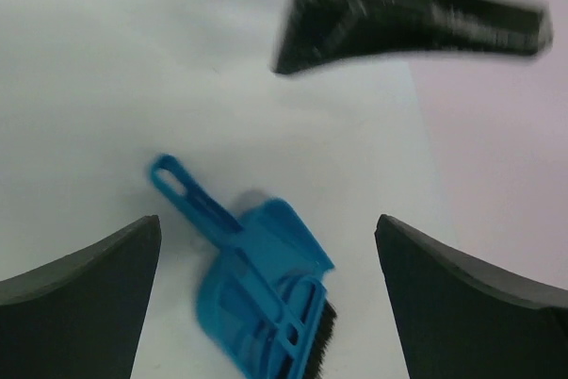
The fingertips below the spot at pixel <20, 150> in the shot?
Yes.
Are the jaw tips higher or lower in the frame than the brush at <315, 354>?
Higher.
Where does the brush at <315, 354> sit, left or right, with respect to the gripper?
Right.
